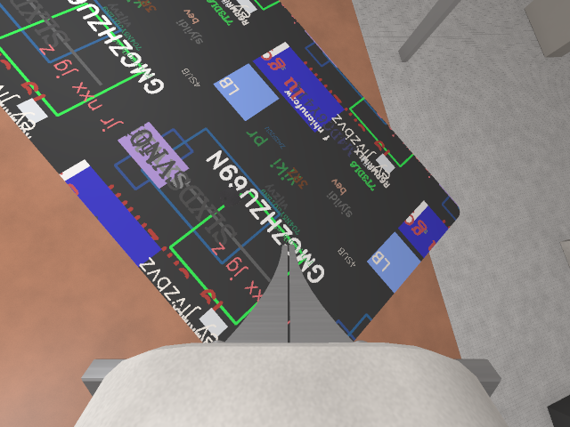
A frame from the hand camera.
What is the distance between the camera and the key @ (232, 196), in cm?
Approx. 33.7 cm
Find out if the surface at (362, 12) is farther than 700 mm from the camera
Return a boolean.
True
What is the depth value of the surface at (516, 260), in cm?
Approx. 133.0 cm
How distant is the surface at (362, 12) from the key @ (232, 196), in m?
Approx. 1.663 m
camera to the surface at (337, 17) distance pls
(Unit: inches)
Approx. 17.5 in
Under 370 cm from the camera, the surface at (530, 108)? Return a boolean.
True
